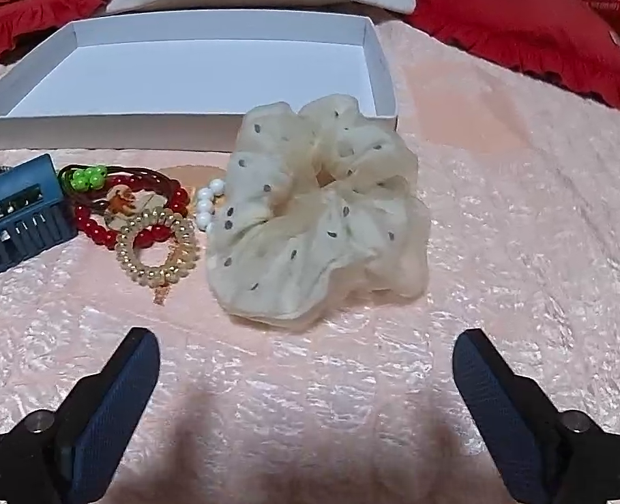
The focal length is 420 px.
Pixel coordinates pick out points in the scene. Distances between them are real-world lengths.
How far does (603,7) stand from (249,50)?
105.7 cm

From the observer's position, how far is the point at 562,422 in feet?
0.23

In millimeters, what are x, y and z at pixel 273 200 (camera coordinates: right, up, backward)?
(-17, 23, -190)

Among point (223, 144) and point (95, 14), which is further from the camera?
point (95, 14)

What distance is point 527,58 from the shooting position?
15.48 inches

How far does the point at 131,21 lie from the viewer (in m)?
0.38

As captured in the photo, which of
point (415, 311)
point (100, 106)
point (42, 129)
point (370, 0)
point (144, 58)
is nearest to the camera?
point (415, 311)

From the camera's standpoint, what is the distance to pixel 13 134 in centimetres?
24.9

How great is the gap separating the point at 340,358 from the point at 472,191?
144 mm

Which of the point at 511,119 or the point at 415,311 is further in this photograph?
the point at 511,119

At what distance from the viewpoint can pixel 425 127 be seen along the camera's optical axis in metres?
0.29

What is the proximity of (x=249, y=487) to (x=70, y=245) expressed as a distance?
0.16 metres

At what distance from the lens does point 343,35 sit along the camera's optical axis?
0.39 metres

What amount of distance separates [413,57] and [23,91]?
1.252 feet

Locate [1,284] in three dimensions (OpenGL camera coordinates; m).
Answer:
(-0.167, -0.021, -0.183)

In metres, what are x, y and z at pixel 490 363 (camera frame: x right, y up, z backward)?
(0.044, -0.028, -0.094)

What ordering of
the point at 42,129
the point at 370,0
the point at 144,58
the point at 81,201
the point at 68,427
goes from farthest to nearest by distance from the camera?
the point at 370,0 > the point at 144,58 > the point at 42,129 > the point at 81,201 > the point at 68,427

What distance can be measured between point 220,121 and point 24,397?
0.19 meters

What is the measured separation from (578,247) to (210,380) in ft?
0.72

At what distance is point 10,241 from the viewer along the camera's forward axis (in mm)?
185

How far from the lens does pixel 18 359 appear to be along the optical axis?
0.16 m

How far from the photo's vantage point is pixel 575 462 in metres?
0.06
